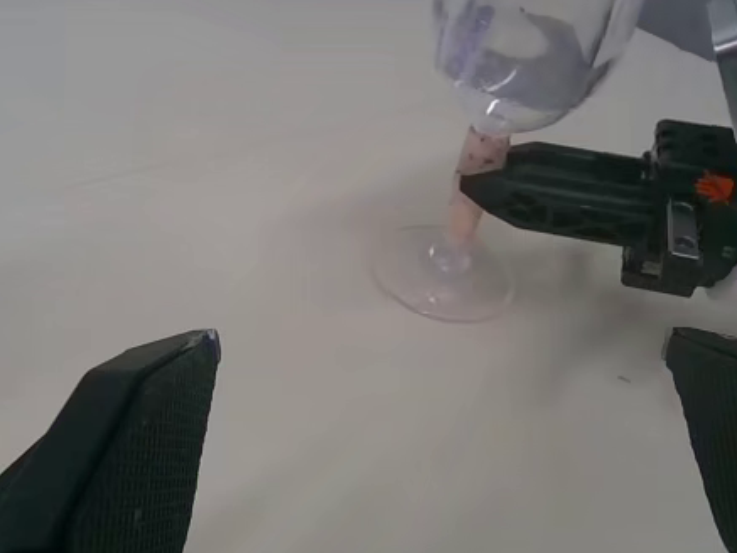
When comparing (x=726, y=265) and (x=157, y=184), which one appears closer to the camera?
(x=726, y=265)

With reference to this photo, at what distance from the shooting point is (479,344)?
11.07 inches

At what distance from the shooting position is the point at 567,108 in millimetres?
219

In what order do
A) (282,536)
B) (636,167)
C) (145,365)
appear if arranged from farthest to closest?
(636,167), (282,536), (145,365)

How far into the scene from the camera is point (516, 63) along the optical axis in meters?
0.212

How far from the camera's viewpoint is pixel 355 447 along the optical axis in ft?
0.753

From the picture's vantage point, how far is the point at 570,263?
1.106 ft

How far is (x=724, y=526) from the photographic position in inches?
3.35

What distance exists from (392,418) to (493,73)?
125 mm

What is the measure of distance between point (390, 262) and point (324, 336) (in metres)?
0.060

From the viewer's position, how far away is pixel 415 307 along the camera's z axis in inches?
11.43

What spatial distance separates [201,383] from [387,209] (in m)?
0.253

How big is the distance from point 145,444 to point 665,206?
214mm

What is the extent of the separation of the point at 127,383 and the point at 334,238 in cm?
24.2

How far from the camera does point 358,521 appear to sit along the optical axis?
20.8cm

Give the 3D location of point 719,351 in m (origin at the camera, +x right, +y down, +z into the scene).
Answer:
(0.048, 0.010, 0.089)

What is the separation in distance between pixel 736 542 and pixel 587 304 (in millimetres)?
240

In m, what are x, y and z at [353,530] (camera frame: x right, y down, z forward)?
(-0.005, 0.079, 0.206)

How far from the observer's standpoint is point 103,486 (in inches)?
2.57

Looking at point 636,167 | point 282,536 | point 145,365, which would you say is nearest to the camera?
point 145,365

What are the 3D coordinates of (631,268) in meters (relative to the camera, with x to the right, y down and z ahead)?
(0.102, -0.003, 0.254)

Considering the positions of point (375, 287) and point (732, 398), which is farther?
point (375, 287)
